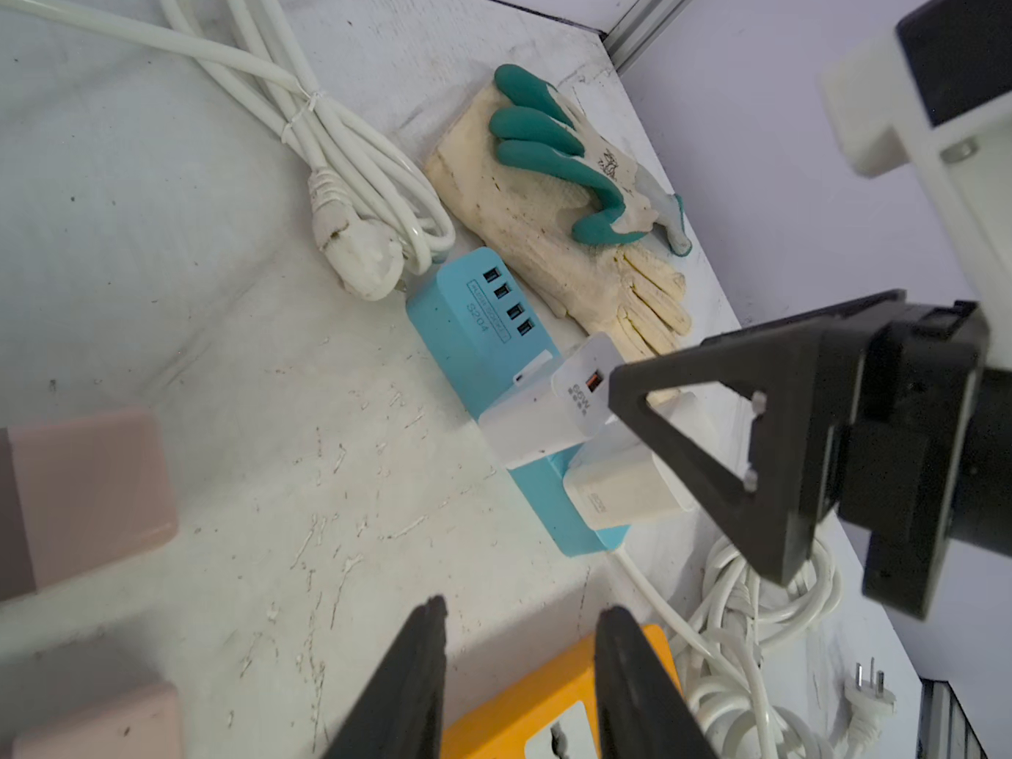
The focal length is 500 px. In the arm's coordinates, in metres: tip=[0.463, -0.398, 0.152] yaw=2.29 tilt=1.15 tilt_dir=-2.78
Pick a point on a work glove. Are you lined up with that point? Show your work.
Work glove: pixel (542, 129)
Going straight down, the gripper lands at: (529, 633)
Offset right in the image ≈ 0.073 m
Offset up in the image ≈ 0.295 m
Image right, in the arm's axes = (cos(yaw), sin(yaw)) = (cos(2.29), sin(2.29)) = (-0.659, 0.752)
Image up, in the arm's axes = (-sin(yaw), cos(yaw)) = (-0.752, -0.659)
Move = offset right × image right + offset up × image up = 0.073 × (-0.659, 0.752) + 0.295 × (-0.752, -0.659) = (-0.270, -0.140) m
Target = tip + move = (0.463, -0.398) + (-0.270, -0.140) = (0.193, -0.538) m
Length of the move = √((-0.270)² + (-0.140)²) = 0.304 m
Lined up (within 0.02 m)? 0.304 ≥ 0.02, so no
